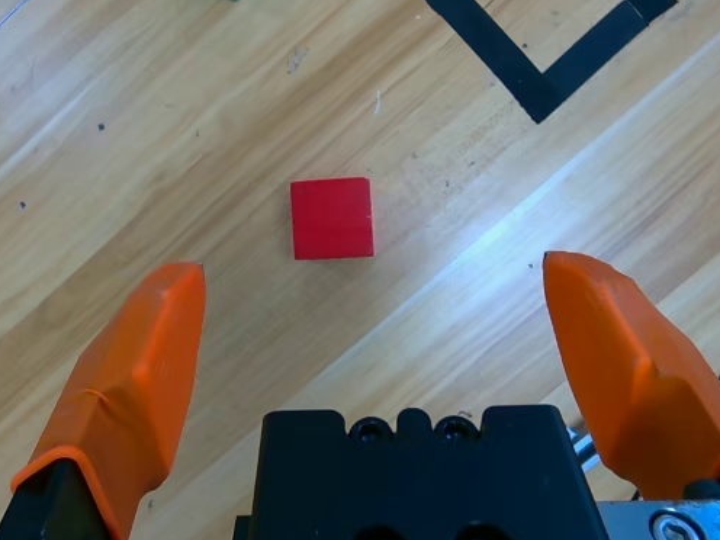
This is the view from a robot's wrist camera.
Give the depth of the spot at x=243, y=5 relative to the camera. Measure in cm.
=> The depth is 32.0 centimeters.
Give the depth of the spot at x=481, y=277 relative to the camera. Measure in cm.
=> The depth is 32.3 centimeters.
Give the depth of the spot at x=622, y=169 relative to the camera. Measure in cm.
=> The depth is 31.8 centimeters.
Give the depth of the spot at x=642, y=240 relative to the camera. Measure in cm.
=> The depth is 31.9 centimeters.
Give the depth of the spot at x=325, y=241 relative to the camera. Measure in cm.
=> The depth is 28.5 centimeters.
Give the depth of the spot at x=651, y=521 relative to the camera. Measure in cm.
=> The depth is 7.0 centimeters.
